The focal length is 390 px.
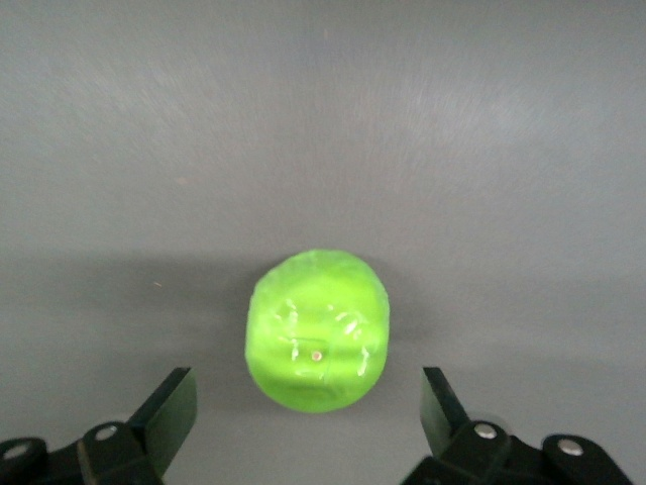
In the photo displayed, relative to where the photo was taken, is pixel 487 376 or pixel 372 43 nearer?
pixel 372 43

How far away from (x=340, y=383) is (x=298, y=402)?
2.0 cm

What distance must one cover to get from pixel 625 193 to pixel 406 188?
130mm

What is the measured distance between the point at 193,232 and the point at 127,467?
0.516 feet

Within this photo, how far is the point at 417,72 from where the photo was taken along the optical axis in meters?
0.22

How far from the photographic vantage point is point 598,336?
23.7 cm

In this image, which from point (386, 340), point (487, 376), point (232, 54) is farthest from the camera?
point (487, 376)

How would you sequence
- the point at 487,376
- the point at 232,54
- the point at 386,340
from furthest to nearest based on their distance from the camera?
the point at 487,376, the point at 232,54, the point at 386,340

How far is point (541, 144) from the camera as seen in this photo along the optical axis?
225 millimetres

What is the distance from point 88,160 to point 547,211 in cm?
27.0

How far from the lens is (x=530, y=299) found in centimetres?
23.4

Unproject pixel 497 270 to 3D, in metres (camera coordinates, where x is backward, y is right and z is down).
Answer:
(-0.232, 0.102, 0.016)

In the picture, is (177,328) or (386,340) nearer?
(386,340)

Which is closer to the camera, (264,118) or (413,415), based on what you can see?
(264,118)

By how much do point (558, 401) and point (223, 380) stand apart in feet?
0.68

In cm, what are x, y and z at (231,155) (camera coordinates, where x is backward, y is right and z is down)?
(-22.4, -5.4, -5.1)

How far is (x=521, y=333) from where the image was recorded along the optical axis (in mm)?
237

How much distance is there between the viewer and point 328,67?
0.22 meters

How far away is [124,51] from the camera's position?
217 millimetres

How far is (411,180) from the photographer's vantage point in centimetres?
22.6

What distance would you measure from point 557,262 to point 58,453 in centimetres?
25.1

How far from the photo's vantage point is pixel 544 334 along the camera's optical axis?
0.24 m

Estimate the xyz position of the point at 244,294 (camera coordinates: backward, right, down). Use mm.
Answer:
(-233, -48, 30)
